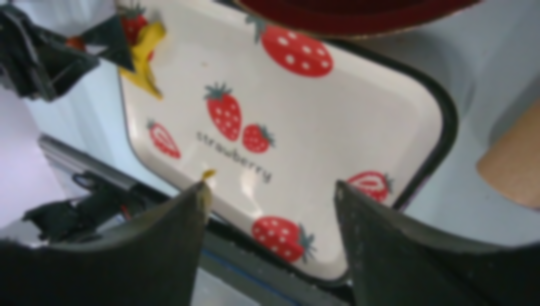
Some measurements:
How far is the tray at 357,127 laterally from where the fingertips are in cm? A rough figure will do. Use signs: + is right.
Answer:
7
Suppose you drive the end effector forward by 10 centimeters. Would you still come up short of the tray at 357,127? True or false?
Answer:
False.
